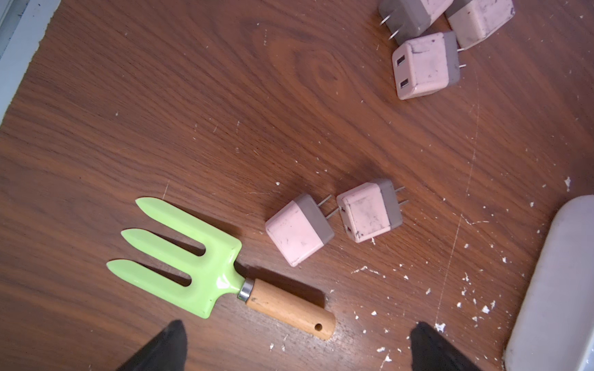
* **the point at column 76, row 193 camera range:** 17 cm.
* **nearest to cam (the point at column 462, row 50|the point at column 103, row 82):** The point at column 103, row 82.
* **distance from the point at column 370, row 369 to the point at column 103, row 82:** 34 cm.
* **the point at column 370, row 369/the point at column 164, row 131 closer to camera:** The point at column 164, row 131.
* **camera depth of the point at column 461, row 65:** 23 cm.
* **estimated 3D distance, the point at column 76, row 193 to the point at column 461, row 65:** 36 cm.
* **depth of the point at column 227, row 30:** 19 cm.
